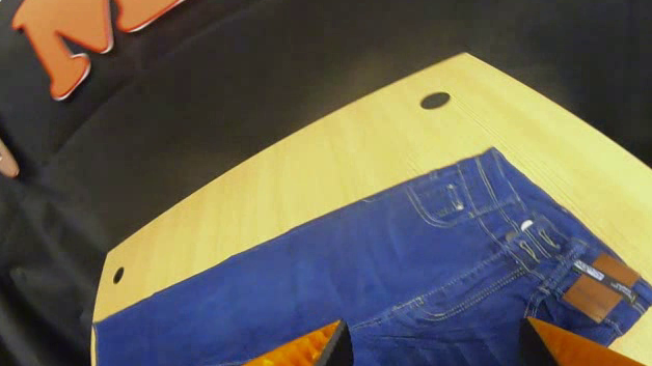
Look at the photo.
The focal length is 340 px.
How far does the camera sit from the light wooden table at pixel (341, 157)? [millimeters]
Around 536 mm.
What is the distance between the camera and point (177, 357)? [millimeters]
Around 388 mm.
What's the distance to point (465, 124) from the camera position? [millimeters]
Around 445 mm.
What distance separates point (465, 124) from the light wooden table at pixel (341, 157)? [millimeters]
Around 204 mm.
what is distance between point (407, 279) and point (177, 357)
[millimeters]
Around 367 mm.
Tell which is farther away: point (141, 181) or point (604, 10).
Point (141, 181).
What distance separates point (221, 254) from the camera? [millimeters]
Around 513 mm.
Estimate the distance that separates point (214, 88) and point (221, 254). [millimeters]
Around 322 mm.
